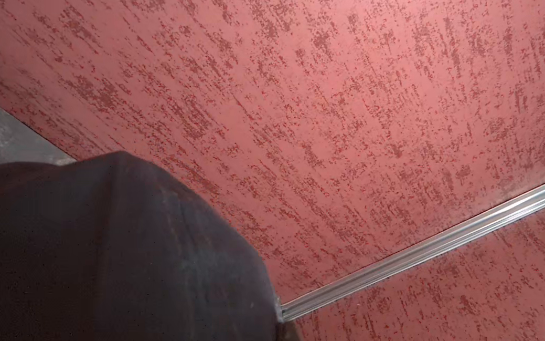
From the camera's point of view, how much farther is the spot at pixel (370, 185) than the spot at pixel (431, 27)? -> It's 23.0 centimeters farther away.
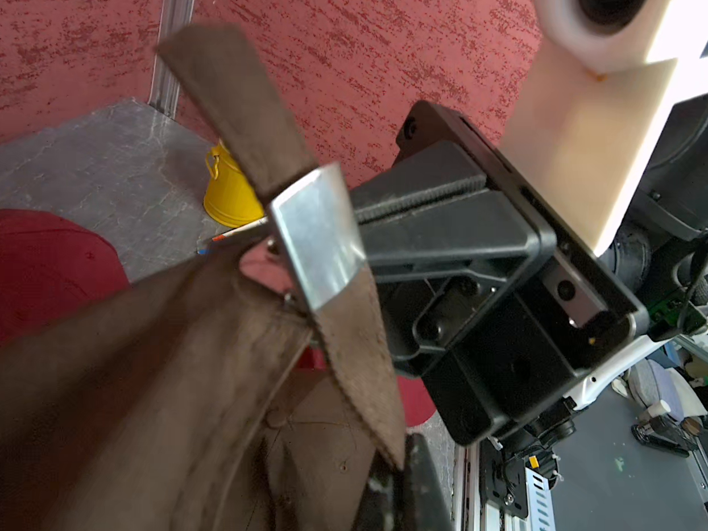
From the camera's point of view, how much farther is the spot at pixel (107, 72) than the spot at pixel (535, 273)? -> It's 52.4 centimeters farther away.
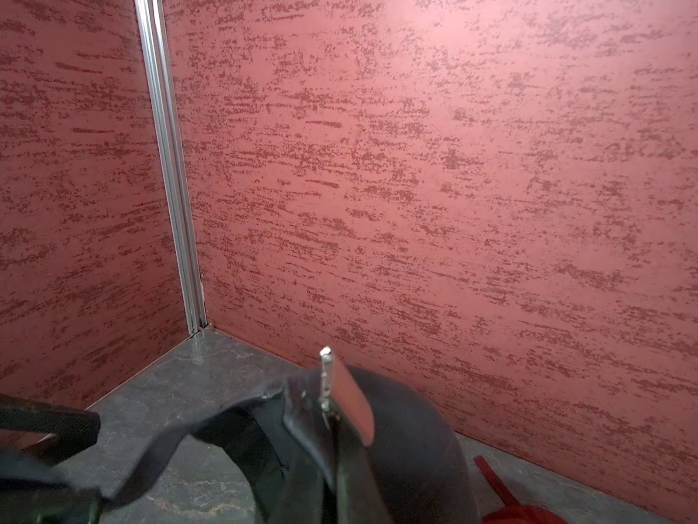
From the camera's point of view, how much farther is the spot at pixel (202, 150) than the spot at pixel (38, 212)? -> It's 15.1 centimeters farther away.
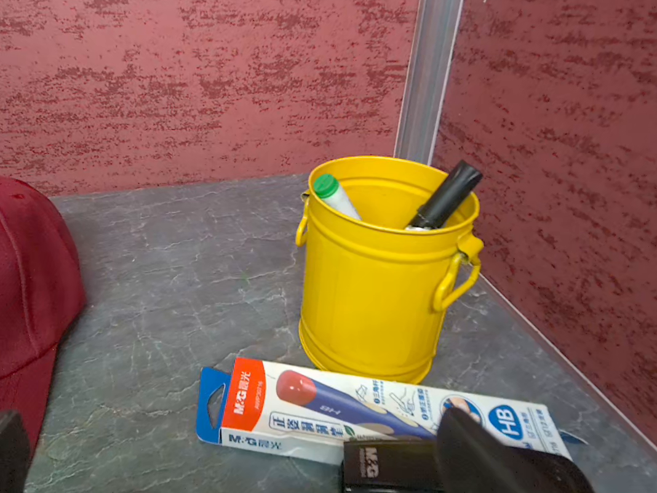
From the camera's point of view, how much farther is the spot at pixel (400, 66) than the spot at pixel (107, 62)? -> It's 12.8 centimeters farther away.
